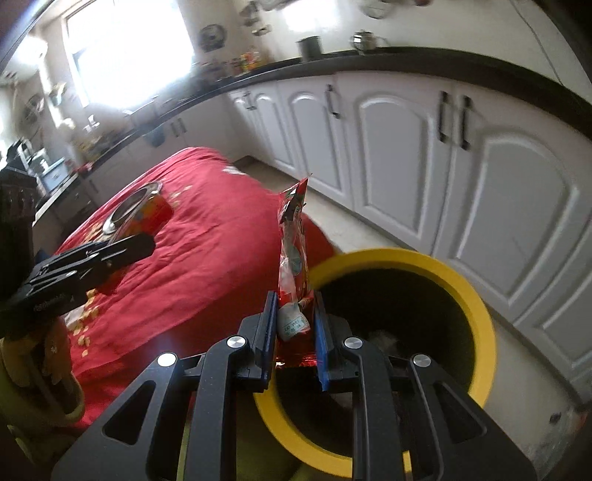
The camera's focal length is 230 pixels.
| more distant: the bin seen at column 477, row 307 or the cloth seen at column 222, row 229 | the cloth |
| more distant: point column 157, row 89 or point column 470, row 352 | point column 157, row 89 |
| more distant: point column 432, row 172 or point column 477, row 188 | point column 432, row 172 |
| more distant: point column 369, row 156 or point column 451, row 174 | point column 369, row 156 |
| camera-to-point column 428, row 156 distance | 48.8 cm |
